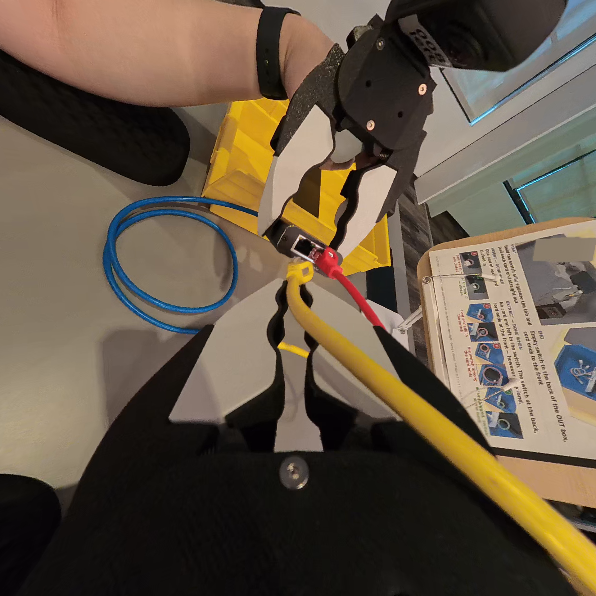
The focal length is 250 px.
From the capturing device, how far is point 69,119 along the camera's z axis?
9.83 inches

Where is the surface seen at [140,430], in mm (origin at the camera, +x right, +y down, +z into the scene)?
(-39, 33, 62)

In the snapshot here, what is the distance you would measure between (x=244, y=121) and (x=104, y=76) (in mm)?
208

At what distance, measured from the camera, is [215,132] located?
0.392 metres

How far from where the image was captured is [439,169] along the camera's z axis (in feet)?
10.115

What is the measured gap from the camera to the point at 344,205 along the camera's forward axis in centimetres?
23.7

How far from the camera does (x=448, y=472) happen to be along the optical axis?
0.176 feet

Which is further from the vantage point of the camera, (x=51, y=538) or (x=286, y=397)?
(x=286, y=397)

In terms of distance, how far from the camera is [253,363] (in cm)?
8.0

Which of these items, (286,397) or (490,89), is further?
(490,89)

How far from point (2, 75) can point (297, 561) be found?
405mm

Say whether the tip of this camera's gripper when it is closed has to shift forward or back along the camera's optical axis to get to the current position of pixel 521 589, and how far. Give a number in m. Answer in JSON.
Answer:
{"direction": "back", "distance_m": 0.108}

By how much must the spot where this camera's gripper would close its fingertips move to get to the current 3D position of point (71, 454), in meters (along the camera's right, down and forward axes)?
(-0.181, 0.133, 0.056)

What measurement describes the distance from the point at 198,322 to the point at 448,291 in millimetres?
360

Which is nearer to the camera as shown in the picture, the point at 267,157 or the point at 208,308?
the point at 208,308

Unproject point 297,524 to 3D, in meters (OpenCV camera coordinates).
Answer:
(0.000, 0.039, 0.043)

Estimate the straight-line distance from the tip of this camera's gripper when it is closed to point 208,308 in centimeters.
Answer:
17.7

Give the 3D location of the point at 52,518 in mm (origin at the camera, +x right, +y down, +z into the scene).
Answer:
(-174, 157, 178)

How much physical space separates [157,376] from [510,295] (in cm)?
43.4

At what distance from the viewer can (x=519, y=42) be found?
101 millimetres

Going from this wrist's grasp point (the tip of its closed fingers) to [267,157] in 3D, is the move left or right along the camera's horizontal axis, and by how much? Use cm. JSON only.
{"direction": "left", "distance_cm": 5.3}

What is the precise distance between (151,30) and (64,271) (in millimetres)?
226

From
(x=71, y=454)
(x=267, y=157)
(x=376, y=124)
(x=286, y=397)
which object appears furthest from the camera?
(x=267, y=157)

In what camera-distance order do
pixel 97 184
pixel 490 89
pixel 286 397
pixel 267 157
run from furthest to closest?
pixel 490 89, pixel 267 157, pixel 286 397, pixel 97 184

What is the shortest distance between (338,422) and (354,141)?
20.1cm

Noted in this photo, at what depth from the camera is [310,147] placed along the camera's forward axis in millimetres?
171

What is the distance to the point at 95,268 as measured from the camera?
0.245m
